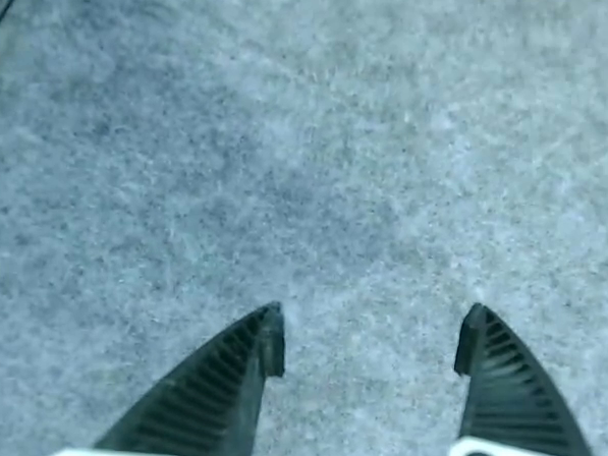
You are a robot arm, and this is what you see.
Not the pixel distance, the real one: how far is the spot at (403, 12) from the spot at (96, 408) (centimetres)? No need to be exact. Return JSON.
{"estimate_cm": 16}

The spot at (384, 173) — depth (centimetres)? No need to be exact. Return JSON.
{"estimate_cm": 15}

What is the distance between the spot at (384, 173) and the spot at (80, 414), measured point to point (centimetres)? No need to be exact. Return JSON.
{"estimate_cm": 12}

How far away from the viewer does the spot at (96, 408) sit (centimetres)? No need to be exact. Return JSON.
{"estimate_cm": 14}

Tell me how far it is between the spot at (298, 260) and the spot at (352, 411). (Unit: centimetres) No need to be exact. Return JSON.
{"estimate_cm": 5}

